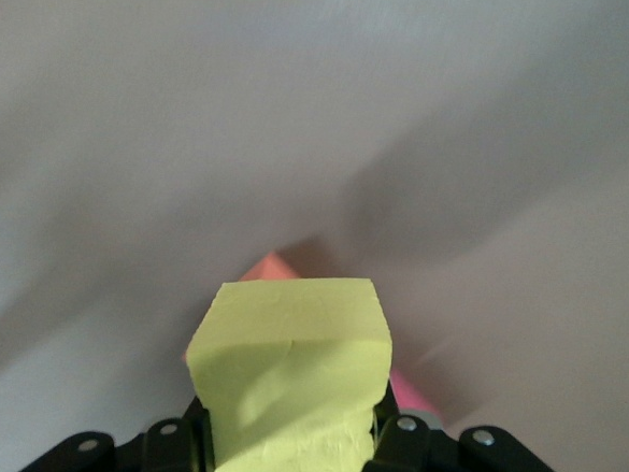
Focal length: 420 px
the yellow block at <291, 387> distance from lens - 0.123 metres.
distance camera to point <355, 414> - 0.126 metres.
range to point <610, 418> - 0.313 metres.
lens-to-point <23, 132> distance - 0.265 metres.
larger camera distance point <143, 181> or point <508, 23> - Point <143, 181>.
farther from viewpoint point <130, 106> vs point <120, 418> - Point <120, 418>.
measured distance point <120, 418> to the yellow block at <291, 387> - 0.282 metres.
